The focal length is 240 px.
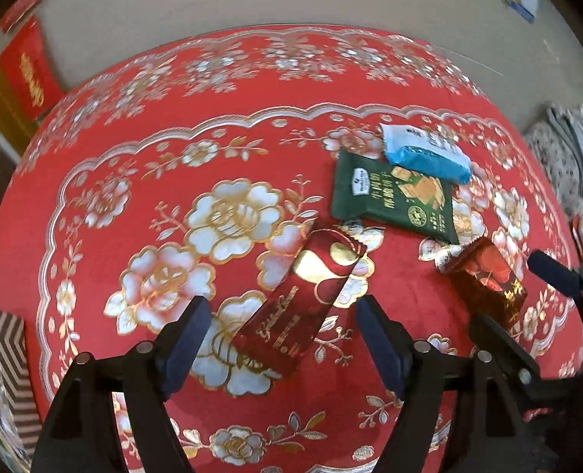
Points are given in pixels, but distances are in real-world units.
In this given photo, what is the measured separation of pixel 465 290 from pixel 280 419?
133 millimetres

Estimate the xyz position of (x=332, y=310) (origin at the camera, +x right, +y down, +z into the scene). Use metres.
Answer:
(0.022, 0.039, 0.121)

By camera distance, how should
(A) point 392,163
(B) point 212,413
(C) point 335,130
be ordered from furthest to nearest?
(C) point 335,130, (A) point 392,163, (B) point 212,413

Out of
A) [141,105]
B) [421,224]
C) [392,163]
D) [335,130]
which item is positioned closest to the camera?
[421,224]

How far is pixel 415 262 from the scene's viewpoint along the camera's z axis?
0.13 metres

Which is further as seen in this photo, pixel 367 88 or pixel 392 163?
pixel 367 88

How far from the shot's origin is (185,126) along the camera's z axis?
17.8 centimetres

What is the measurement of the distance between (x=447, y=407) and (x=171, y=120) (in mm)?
314

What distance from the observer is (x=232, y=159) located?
162 mm

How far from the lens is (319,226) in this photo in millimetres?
139

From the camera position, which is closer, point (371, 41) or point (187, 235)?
point (187, 235)

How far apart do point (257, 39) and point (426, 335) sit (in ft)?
1.36

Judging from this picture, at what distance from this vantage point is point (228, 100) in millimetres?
194

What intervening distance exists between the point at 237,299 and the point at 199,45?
0.39m

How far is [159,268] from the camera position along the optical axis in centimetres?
12.7

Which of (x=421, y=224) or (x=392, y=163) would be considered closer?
(x=421, y=224)

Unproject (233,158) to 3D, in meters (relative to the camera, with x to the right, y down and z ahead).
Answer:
(-0.042, -0.056, 0.162)

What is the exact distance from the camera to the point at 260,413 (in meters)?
0.10

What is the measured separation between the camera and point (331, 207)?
139 millimetres

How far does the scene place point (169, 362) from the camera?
0.211ft

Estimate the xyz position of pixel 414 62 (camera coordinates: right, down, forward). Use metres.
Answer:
(0.200, -0.277, 0.265)

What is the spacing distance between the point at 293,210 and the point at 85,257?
0.16 metres
